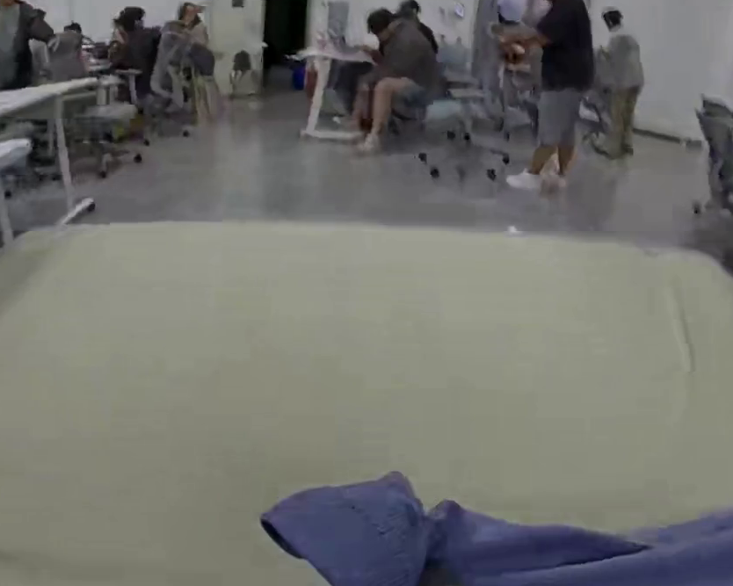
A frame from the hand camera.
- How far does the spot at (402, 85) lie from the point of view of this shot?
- 377.2 centimetres
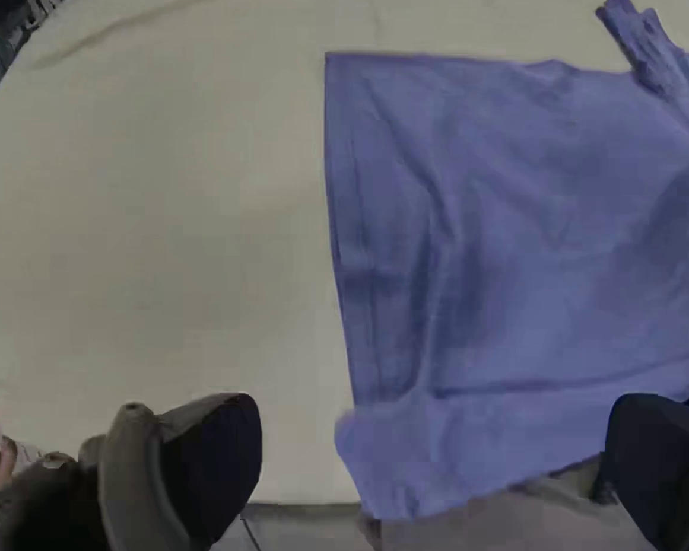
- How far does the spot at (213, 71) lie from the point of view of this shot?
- 30.4 centimetres
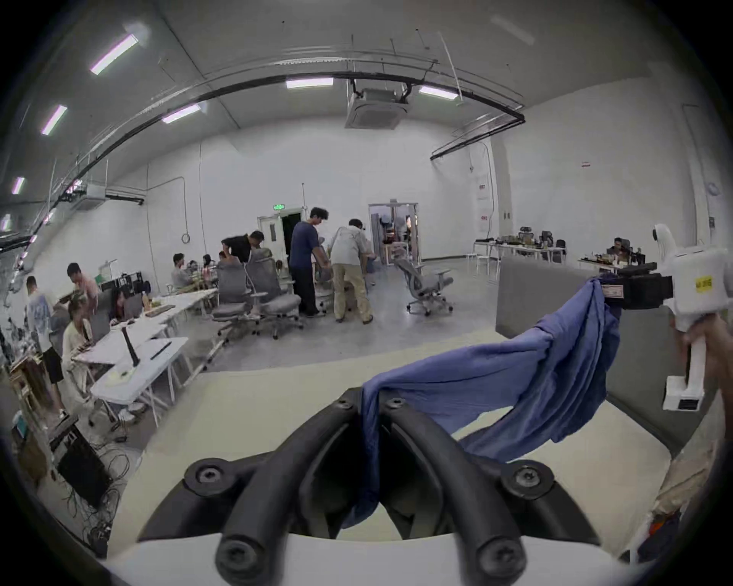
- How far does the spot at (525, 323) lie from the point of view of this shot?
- 103.5 centimetres
